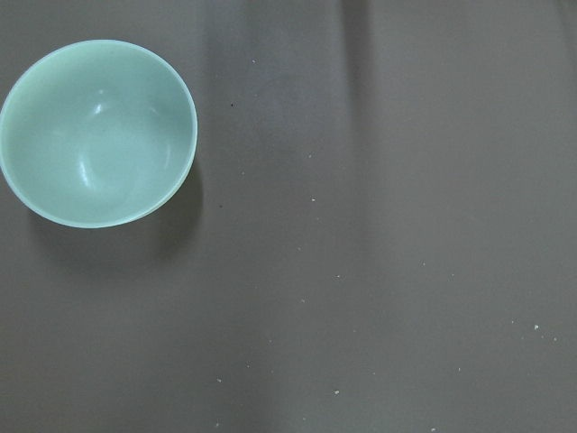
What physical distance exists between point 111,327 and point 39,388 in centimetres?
6.6

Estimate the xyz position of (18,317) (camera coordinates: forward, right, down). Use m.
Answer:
(0.314, -0.205, 0.078)

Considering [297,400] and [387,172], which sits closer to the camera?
[297,400]

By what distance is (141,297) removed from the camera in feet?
1.052

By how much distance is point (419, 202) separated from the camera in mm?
344

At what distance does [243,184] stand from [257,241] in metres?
0.048

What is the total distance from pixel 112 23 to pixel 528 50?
0.368m

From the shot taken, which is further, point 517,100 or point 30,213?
point 517,100

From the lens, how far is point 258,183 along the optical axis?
341 millimetres

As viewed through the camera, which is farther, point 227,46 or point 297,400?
point 227,46

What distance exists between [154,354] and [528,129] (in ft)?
1.176

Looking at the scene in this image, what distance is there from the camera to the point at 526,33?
1.230 ft

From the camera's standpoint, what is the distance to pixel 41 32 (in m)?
0.356

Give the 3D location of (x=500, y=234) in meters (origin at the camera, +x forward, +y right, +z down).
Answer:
(0.342, 0.173, 0.016)

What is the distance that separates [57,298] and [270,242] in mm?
168

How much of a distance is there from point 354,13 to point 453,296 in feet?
0.844

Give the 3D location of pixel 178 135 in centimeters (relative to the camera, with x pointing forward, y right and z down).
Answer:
(32.1, -8.6, -6.1)

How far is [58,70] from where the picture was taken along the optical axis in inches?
11.88

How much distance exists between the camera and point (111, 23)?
360mm

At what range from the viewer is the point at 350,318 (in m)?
0.325

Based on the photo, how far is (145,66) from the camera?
0.305m
